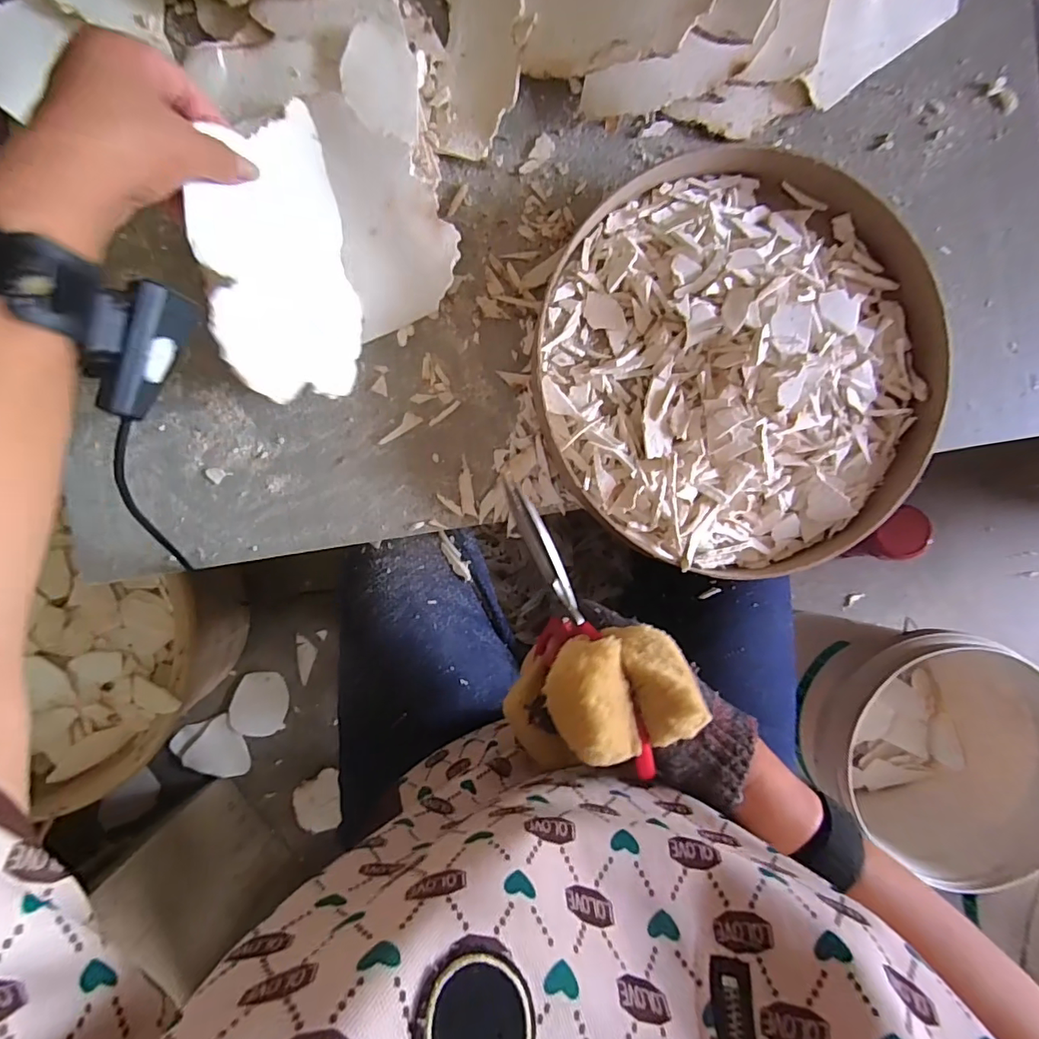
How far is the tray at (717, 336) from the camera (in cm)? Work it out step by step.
Endpoints: (742, 144), (742, 581)
True span ≈ 33.1 cm
Apparent span = 581 - 144 = 437 px
Focal length ≈ 520 px
Depth = focal length * true span / apparent span = 520 * 33.1 / 437 = 39.4 cm
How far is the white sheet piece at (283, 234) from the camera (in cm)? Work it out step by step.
Endpoints: (211, 122), (283, 405)
True span ≈ 19.4 cm
Apparent span = sqrt((283 - 211)^2 + (405 - 122)^2) = 292 px
Depth = focal length * true span / apparent span = 520 * 19.4 / 292 = 34.5 cm
